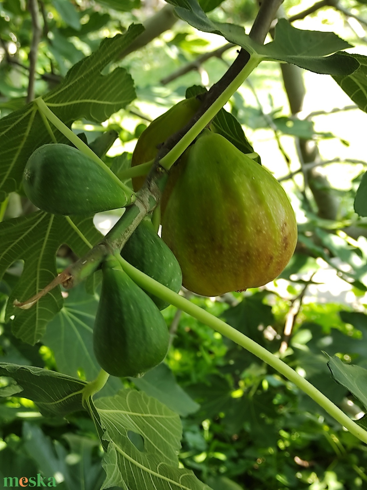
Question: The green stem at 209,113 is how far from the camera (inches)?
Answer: Maybe 10.0 in.

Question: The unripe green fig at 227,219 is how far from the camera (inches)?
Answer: Maybe 10.1 in.

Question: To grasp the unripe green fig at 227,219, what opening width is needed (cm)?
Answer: Just about 5.2 cm.

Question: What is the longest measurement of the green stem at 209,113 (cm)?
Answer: Probably 5.6 cm.

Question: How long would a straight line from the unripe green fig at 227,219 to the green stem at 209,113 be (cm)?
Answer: I get 4.2 cm.

